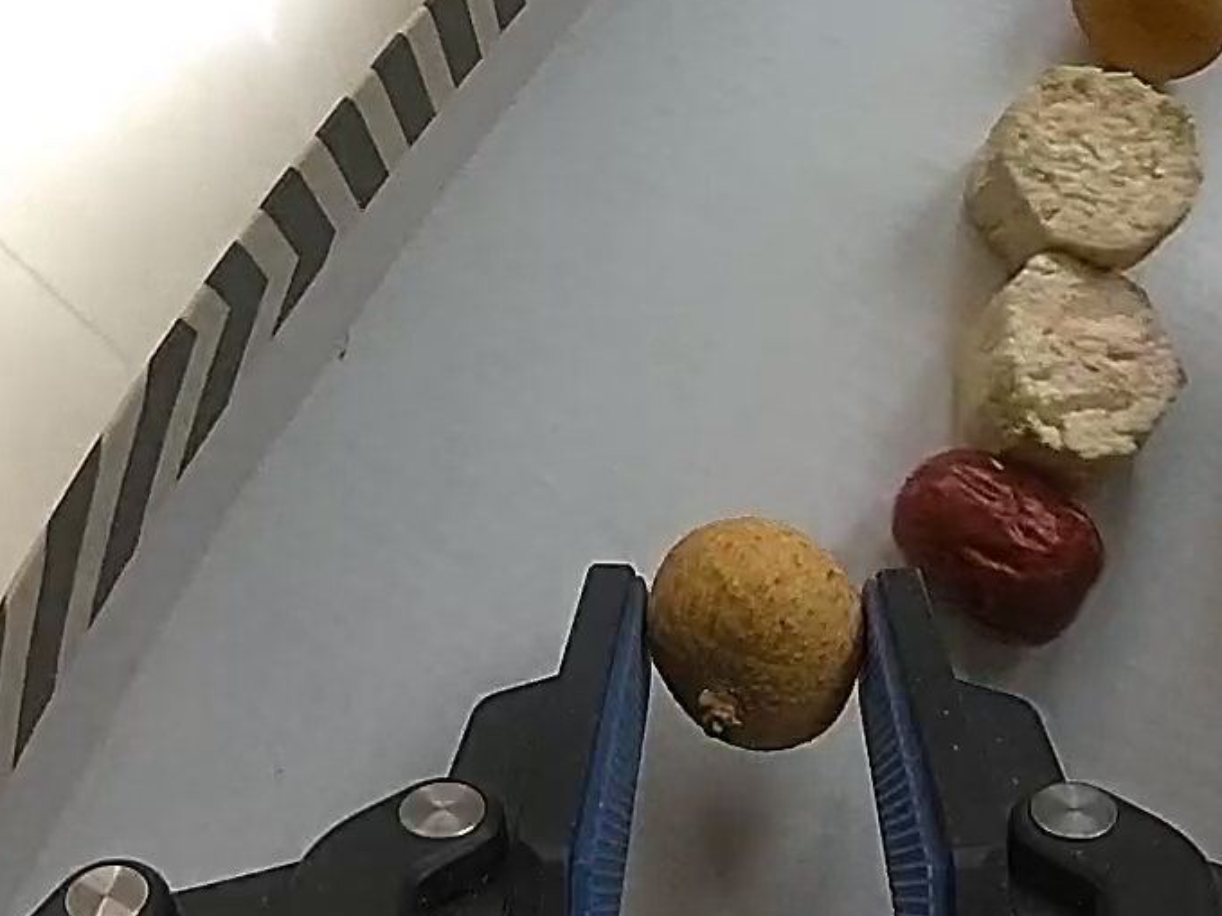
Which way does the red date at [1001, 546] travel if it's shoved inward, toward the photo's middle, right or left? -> left
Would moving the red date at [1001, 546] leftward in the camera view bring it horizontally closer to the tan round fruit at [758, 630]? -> yes
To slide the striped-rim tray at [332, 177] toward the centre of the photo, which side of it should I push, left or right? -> left
